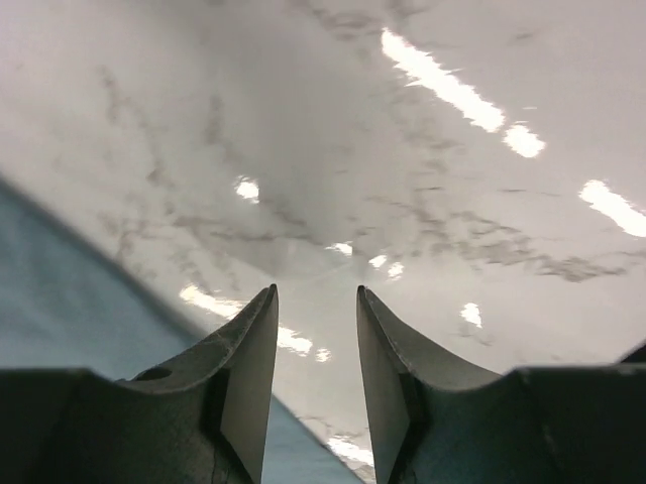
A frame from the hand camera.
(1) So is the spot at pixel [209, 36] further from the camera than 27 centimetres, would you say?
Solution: No.
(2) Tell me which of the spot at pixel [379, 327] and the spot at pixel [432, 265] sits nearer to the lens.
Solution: Depth-wise, of the spot at pixel [379, 327] and the spot at pixel [432, 265], the nearer is the spot at pixel [379, 327].
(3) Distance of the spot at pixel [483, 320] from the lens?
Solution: The camera depth at the spot at pixel [483, 320] is 17.0 centimetres.
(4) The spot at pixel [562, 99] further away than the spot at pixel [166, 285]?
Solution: No.
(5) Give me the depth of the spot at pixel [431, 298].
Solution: Relative to the camera, the spot at pixel [431, 298] sits at a depth of 16.5 centimetres.
